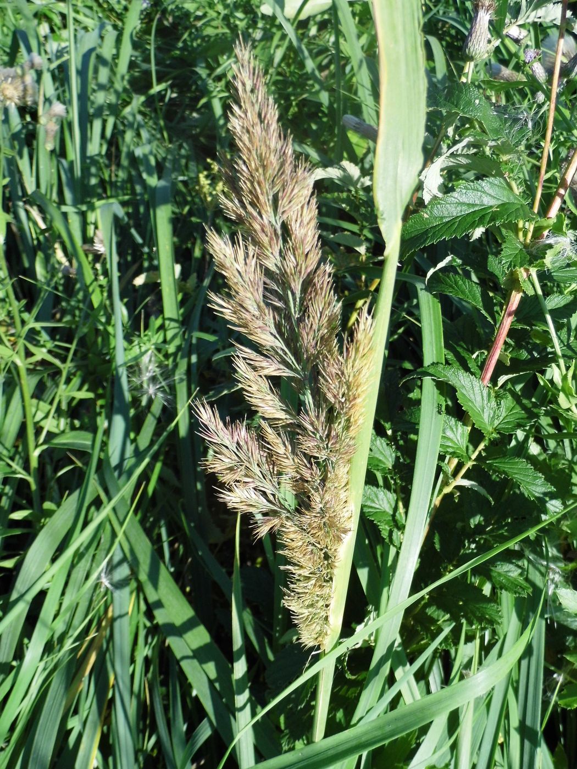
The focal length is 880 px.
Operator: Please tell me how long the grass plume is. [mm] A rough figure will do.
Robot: 198
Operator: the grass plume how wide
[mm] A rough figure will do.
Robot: 59
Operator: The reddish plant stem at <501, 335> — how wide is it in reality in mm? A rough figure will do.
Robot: 4
